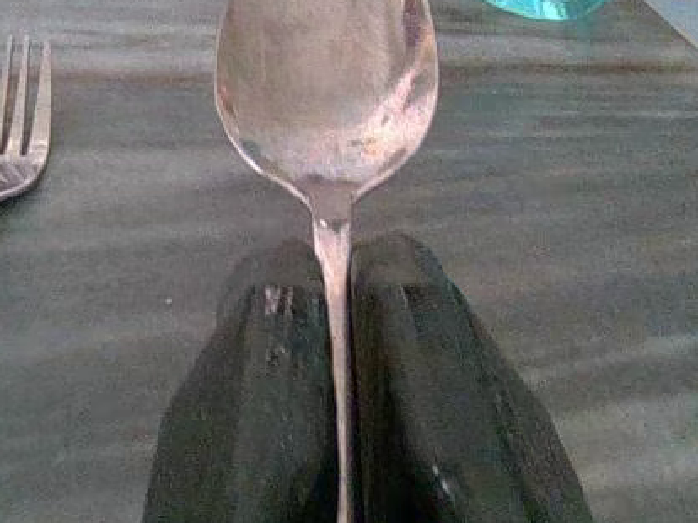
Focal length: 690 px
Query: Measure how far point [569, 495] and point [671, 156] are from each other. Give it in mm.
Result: 202 mm
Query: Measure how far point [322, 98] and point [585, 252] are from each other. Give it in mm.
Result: 102 mm
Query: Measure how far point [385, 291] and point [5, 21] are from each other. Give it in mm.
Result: 206 mm
